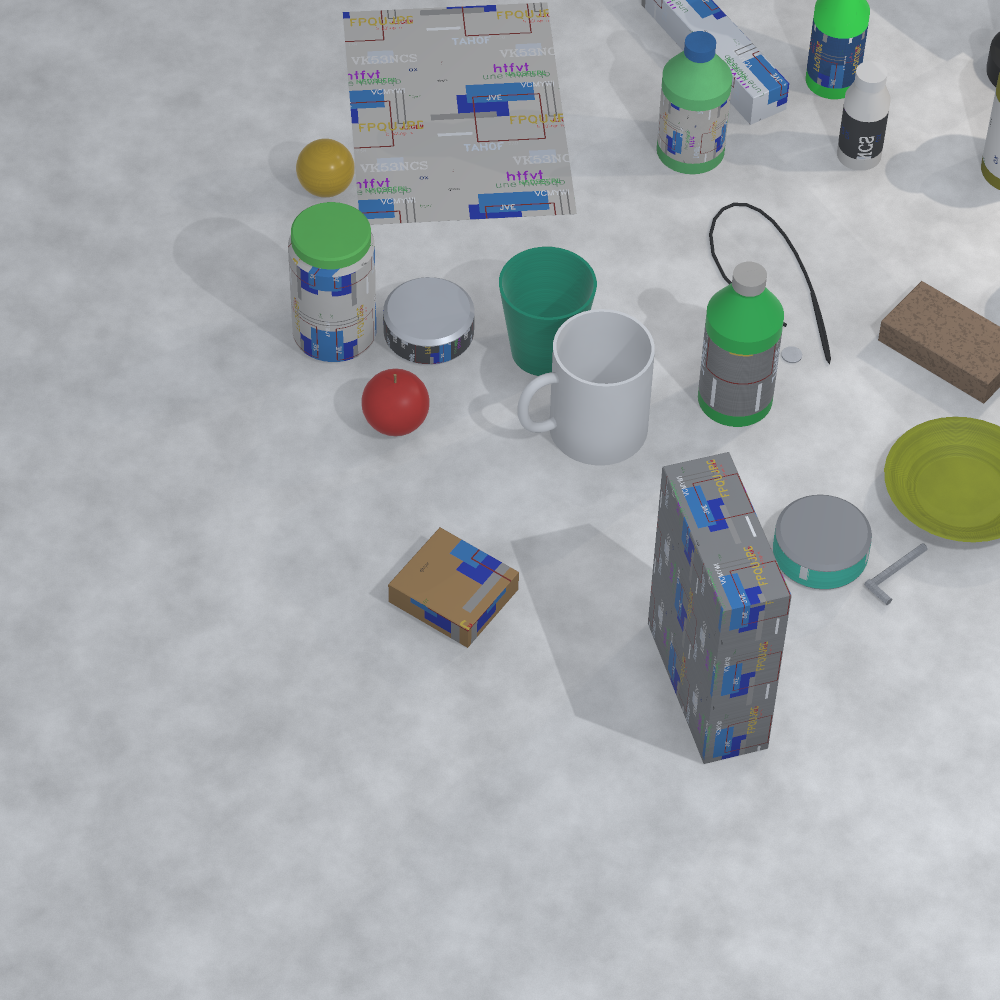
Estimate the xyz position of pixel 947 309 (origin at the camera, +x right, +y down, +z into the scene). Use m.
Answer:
(0.418, -0.178, 2.916)

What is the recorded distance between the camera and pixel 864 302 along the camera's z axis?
2.959 meters

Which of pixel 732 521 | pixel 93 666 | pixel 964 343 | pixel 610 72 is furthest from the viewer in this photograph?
pixel 610 72

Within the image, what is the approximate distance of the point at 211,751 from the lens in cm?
263.5

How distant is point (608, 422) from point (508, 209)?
13.10 inches

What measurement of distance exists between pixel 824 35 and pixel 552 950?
1.020 metres

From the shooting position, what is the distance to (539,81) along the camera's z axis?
313.3 centimetres

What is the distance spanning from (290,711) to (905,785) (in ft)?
1.719

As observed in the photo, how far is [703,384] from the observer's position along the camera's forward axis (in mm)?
2849

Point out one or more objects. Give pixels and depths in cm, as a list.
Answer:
- jar [332,282]: 280.7 cm
- coin [791,354]: 291.5 cm

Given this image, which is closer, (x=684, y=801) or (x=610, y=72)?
(x=684, y=801)

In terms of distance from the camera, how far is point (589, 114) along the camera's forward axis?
310.6 centimetres

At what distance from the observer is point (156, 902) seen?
254.4cm

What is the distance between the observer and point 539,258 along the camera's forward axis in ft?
9.424

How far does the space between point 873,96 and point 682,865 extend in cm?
83.3

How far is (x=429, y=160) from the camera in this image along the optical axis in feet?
10.050

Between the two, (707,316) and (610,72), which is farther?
(610,72)

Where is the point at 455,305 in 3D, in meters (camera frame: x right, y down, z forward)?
(-0.041, -0.181, 2.901)
